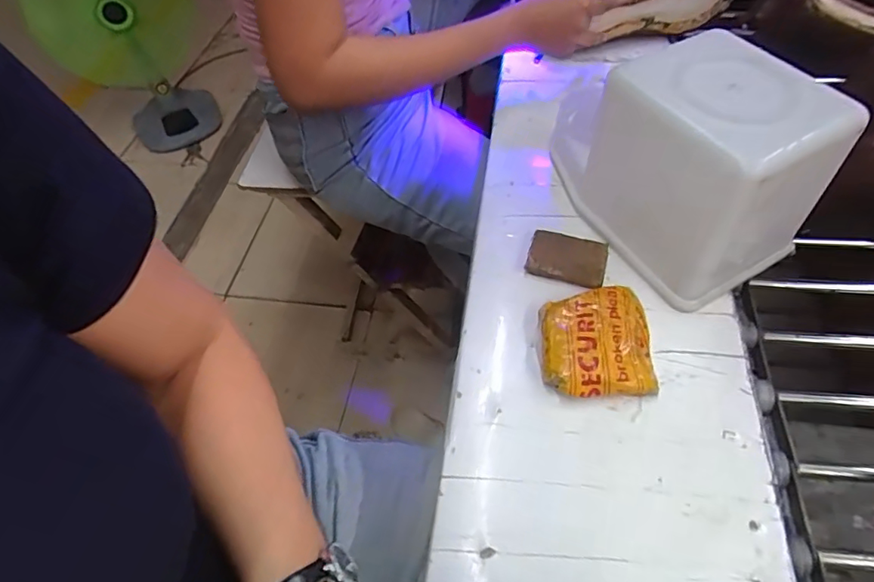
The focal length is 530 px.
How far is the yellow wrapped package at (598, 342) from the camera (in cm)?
43.4
